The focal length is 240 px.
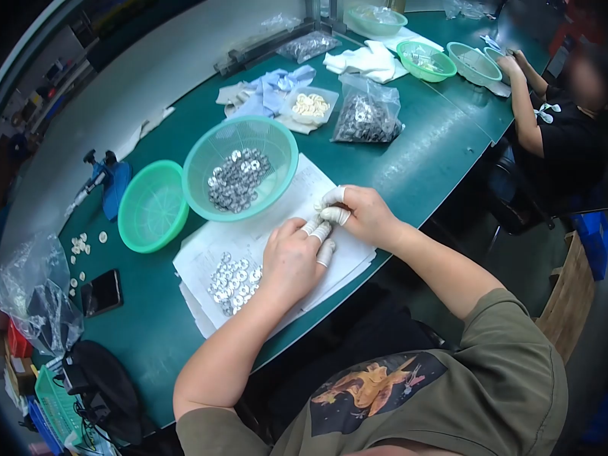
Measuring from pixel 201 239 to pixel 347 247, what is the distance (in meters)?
0.24

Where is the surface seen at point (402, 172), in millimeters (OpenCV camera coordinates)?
(174, -99, 383)

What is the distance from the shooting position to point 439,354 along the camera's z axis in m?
0.24

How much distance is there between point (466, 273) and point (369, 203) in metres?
0.18

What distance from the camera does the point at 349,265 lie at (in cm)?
33.5

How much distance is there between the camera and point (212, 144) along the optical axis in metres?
0.37

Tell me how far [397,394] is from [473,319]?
15.3cm

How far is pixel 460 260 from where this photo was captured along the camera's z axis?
285 millimetres

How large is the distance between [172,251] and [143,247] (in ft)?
0.18

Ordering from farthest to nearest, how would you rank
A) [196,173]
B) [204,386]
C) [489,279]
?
[196,173], [489,279], [204,386]

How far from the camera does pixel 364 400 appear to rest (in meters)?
0.25

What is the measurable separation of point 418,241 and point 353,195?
0.11 m

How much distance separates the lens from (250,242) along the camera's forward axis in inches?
14.08

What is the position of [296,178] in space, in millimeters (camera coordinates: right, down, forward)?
(-13, -82, 386)

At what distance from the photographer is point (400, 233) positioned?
0.964 feet

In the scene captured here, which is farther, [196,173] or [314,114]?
[314,114]

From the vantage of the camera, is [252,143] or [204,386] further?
[252,143]

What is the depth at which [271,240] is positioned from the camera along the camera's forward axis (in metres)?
0.32

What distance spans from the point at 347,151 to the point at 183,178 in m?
0.29

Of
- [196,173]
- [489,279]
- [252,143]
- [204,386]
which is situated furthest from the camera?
[252,143]

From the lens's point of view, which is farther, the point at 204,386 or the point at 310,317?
the point at 310,317

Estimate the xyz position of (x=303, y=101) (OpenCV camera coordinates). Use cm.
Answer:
(-0.3, -25.1, 41.8)

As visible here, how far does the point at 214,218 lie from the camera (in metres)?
0.33
